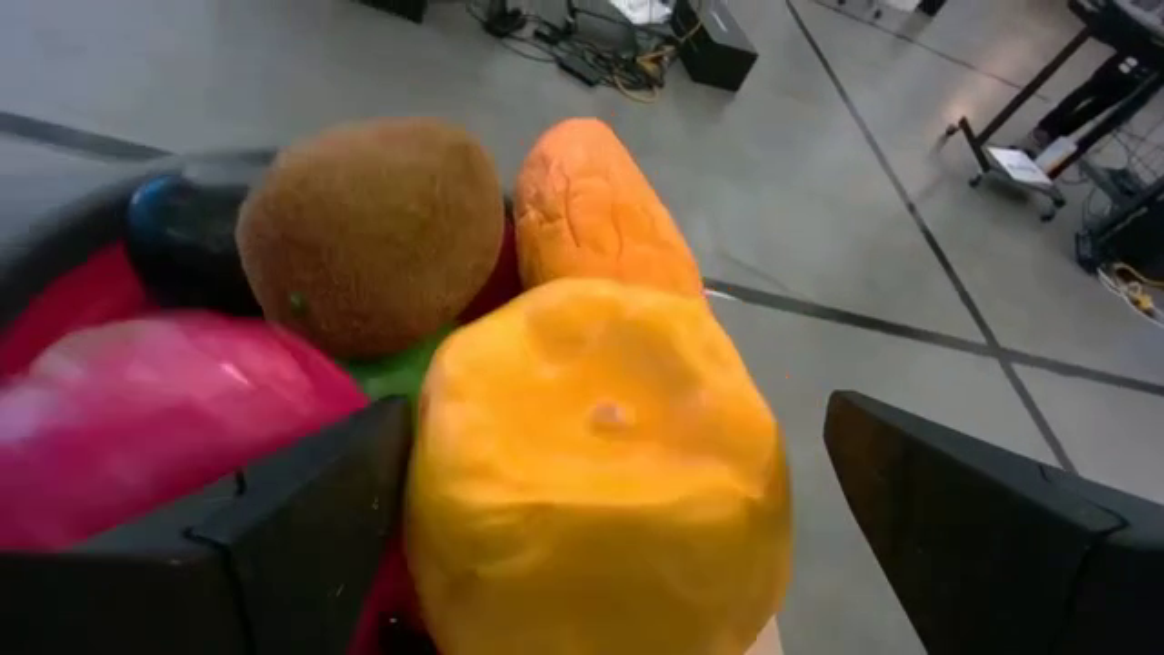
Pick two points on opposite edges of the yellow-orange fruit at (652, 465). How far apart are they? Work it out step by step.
True size: about 6.4 cm
Edges: (411, 465), (786, 465)
Size in the image = 786 - 411 = 375 px
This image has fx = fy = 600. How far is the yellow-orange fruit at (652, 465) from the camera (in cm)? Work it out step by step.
Depth = focal length * true size / size in the image = 600 * 6.4 / 375 = 10.2 cm
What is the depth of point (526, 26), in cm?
273.8
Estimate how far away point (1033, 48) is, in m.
4.876
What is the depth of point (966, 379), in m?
2.157
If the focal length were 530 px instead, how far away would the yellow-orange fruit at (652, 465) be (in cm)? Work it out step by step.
Depth = focal length * true size / size in the image = 530 * 6.4 / 375 = 9.0 cm
